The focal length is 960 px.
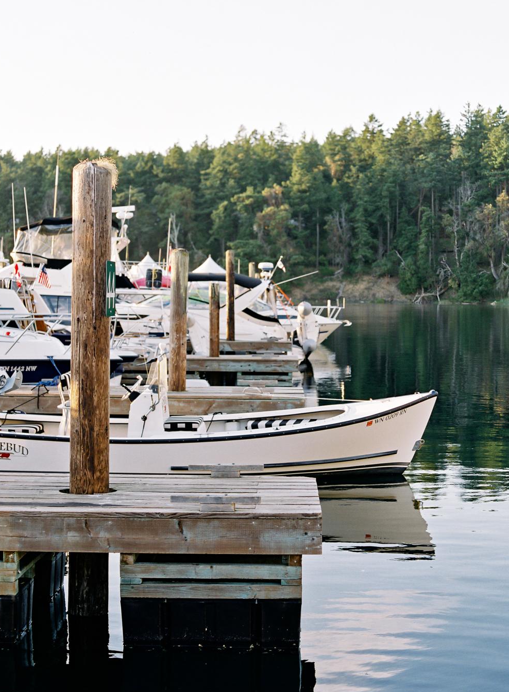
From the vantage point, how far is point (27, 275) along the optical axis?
29233mm

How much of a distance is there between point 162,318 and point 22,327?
627 centimetres

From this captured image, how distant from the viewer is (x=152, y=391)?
12.5 metres

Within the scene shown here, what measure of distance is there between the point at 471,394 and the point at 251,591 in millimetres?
19277

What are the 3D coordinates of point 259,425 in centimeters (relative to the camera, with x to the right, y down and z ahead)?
(7, 110, 1324)

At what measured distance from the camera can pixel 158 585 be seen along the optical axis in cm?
749

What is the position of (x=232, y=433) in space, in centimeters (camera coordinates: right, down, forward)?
(-28, 111, 1222)

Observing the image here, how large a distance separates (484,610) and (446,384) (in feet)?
64.0

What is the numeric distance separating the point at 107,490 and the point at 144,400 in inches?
162

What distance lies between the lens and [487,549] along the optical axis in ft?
36.3

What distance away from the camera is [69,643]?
8.14 metres

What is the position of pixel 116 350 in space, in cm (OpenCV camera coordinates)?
(-287, 10, 2000)

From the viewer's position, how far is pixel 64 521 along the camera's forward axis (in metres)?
7.37

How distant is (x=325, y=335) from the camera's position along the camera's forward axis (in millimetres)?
38647

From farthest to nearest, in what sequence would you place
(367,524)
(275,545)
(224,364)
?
(224,364) → (367,524) → (275,545)

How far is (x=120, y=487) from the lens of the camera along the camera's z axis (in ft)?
27.5

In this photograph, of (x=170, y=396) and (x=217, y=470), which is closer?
(x=217, y=470)

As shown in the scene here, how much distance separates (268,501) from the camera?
7926mm

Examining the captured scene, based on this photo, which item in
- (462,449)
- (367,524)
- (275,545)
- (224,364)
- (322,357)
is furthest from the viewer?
(322,357)

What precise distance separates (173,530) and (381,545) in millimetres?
4618

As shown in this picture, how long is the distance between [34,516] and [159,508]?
964 millimetres

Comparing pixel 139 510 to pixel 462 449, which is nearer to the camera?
pixel 139 510
